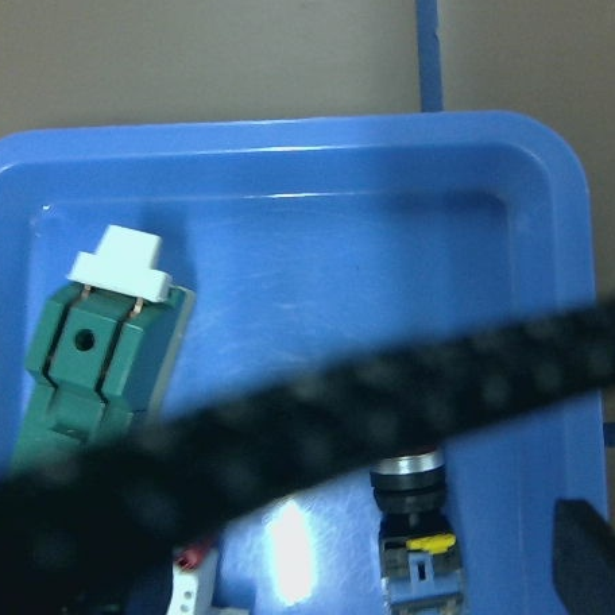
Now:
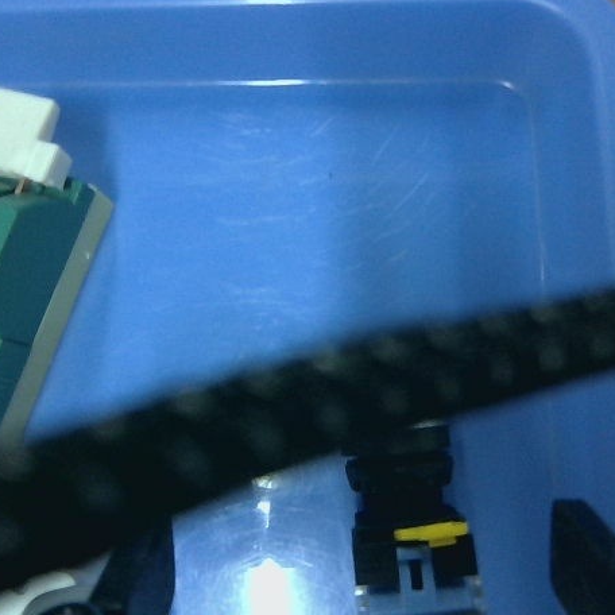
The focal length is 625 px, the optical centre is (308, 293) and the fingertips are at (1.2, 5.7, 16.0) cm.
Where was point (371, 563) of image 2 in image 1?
[391, 562]
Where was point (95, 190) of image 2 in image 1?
[185, 291]
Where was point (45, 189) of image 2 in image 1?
[156, 303]
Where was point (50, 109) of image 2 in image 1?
[156, 243]
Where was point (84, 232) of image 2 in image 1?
[178, 322]
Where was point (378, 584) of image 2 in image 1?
[396, 576]
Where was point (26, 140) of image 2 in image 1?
[142, 270]
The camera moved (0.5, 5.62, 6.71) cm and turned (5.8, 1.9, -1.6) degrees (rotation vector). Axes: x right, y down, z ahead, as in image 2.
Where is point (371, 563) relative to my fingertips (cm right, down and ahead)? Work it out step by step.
In image 1: (391, 562)
Lens distortion: small
With the camera's turn undone = (391, 562) rotated by (-5.8, -1.9, 1.6) degrees = (365, 642)
Parallax in y = 642 - 563 = 79 px
Pixels from centre = 642 - 293 = 349 px
Depth = (focal length · move down - pixels from centre · move ahead) / parallax = (625 · 5.62 - 349 · 6.71) / 79 = (3512.5 - 2341.79) / 79 = 1170.71 / 79 = 14.8 cm
Right of the camera = (x - centre x) · depth / focal length = (371 - 308) · 14.8 / 625 = 1.5 cm
Down from the camera = (y - centre y) · depth / focal length = (563 - 293) · 14.8 / 625 = 6.4 cm
Offset = (right, down, depth) - fingertips = (1.5, 6.4, 14.8) - (1.2, 5.7, 16.0) = (0.3, 0.7, -1.2) cm
Between the fingers? yes
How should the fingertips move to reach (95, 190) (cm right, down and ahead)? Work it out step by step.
In image 1: (185, 291)
Lens distortion: small
With the camera's turn undone = (185, 291) rotated by (-5.8, -1.9, 1.6) degrees = (162, 351)
Parallax in y = 351 - 190 = 161 px
Pixels from centre = 351 - 293 = 58 px
Depth = (focal length · move down - pixels from centre · move ahead) / parallax = (625 · 5.62 - 58 · 6.71) / 161 = (3512.5 - 389.18) / 161 = 3123.32 / 161 = 19.4 cm
Right of the camera = (x - centre x) · depth / focal length = (95 - 308) · 19.4 / 625 = -6.6 cm
Down from the camera = (y - centre y) · depth / focal length = (190 - 293) · 19.4 / 625 = -3.2 cm
Offset = (right, down, depth) - fingertips = (-6.6, -3.2, 19.4) - (1.2, 5.7, 16.0) = (-7.8, -8.9, 3.4) cm
Between the fingers? no
